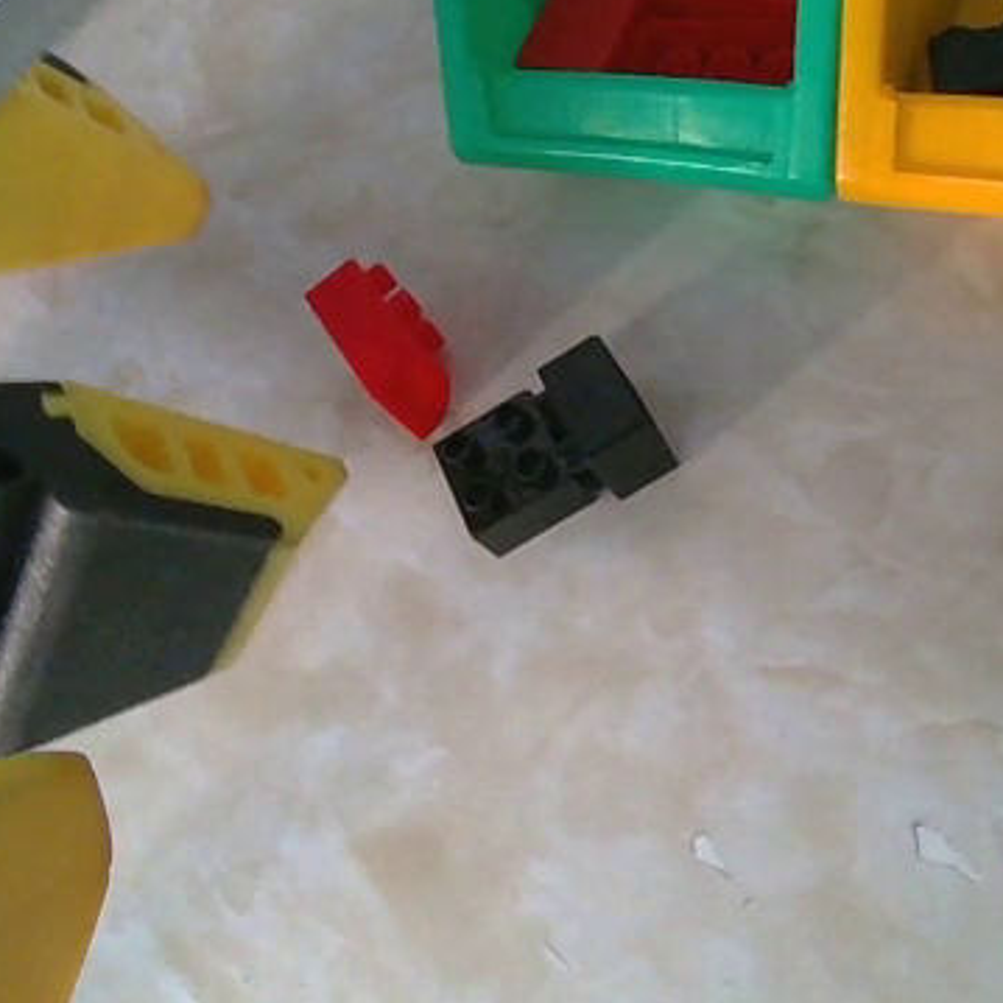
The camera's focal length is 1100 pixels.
What's the biggest dimension of the red lego located at (392, 345) (cm)?

5.4

What's the distance to the red lego located at (392, 345) from the camera position (cm)?

31.2

